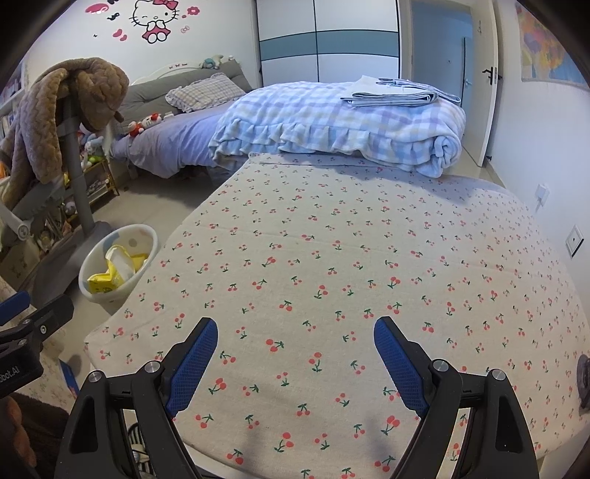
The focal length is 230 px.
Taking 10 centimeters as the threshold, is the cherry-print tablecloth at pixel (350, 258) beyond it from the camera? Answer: Yes
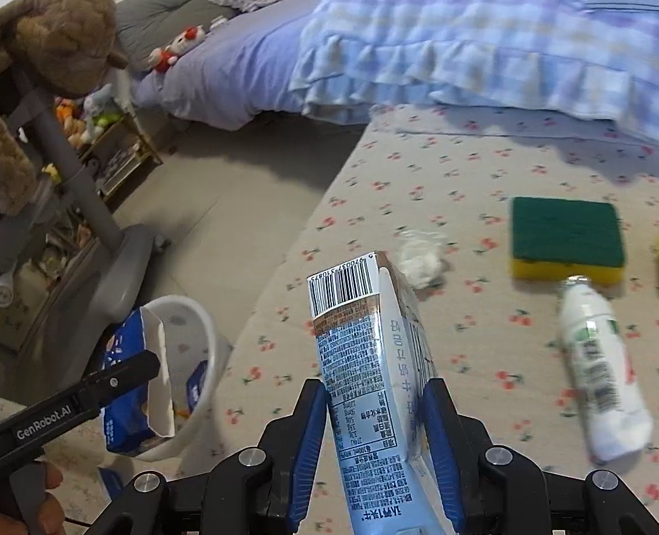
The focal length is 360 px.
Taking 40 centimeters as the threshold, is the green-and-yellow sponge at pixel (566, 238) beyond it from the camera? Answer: No
